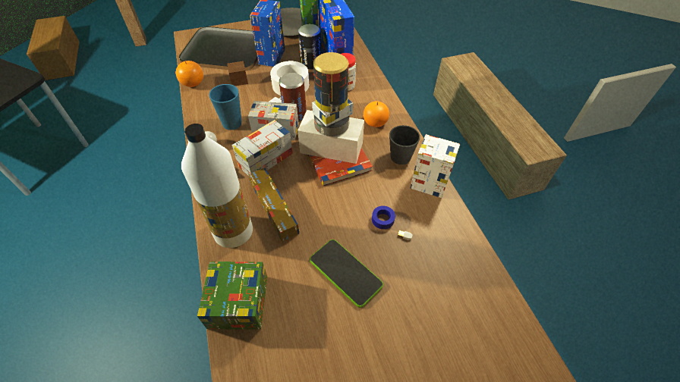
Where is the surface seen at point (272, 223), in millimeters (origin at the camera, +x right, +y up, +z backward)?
(-151, -73, -898)

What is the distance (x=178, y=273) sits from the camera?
5.819 ft

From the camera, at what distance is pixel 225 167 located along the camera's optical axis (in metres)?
0.703

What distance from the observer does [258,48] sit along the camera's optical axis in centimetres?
124.1

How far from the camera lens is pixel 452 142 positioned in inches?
35.41

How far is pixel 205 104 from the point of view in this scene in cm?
116.8

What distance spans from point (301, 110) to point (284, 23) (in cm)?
51.7

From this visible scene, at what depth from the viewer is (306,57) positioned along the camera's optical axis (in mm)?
1236

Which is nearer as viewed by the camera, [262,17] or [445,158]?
[445,158]

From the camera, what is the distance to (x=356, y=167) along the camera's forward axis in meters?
0.996

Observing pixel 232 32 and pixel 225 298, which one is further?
pixel 232 32

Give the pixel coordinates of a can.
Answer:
[331,82]

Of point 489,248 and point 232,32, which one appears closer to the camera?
point 489,248

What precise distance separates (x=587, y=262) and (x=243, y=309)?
170.5cm

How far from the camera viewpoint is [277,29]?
1230 millimetres

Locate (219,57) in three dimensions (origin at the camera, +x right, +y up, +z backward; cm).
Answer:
(-39.4, 43.9, -130.8)

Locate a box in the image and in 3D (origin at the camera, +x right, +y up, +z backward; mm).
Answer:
(434, 165), at (210, 57, -888)

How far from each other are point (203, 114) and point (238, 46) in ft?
1.115

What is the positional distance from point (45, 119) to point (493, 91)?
2.597 meters
